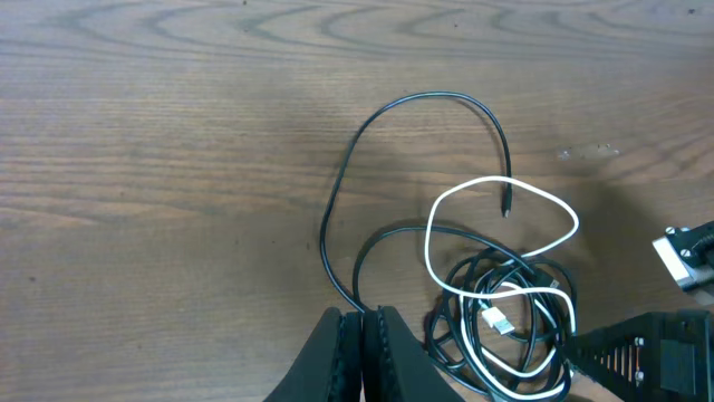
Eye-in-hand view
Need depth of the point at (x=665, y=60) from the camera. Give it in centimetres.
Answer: 51.1 cm.
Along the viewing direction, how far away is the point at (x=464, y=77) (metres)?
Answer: 0.445 m.
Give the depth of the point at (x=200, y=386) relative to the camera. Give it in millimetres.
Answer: 275 mm.
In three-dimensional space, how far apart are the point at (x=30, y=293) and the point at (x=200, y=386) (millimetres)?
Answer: 157 mm.
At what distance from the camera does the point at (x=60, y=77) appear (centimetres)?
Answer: 37.3 cm.
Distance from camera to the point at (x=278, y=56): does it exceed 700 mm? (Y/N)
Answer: N.
